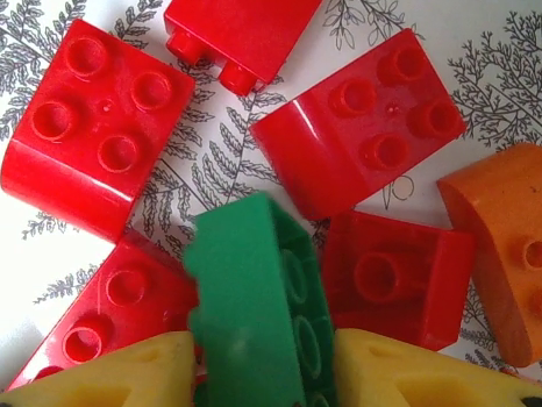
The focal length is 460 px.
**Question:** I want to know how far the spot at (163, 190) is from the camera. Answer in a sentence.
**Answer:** That's 5.0in.

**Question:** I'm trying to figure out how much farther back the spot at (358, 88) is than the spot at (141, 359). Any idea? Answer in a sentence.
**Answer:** My estimate is 1.4in.

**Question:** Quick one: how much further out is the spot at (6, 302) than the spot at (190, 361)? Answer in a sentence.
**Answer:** Depth difference is 1.3in.

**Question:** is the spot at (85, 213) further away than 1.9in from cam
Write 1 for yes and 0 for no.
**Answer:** 1

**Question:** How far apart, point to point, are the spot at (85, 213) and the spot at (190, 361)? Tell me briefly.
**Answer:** Around 1.8in.

